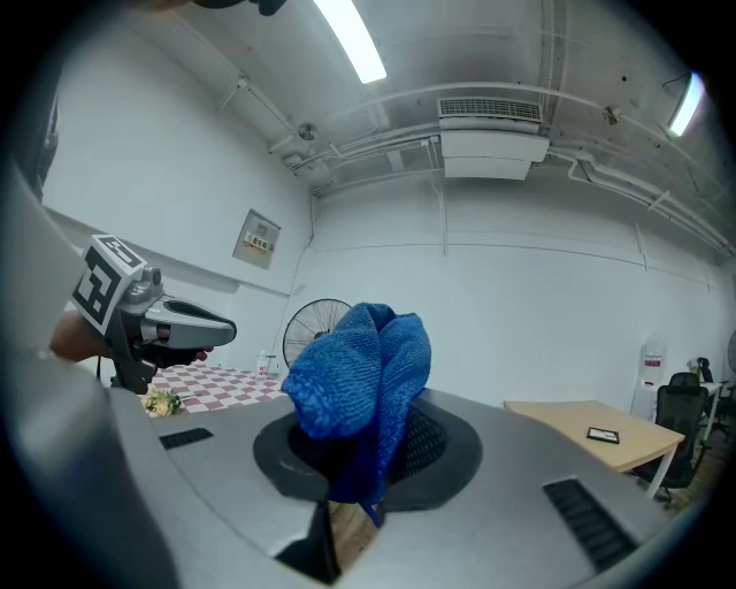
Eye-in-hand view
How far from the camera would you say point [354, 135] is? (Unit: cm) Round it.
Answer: roughly 146 centimetres
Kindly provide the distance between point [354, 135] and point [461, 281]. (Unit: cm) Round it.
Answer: roughly 187 centimetres
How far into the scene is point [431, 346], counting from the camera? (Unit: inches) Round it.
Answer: roughly 57 inches
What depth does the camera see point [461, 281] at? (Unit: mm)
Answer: roughly 1475 millimetres
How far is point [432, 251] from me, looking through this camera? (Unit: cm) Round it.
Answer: roughly 163 centimetres
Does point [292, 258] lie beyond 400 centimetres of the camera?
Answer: nope
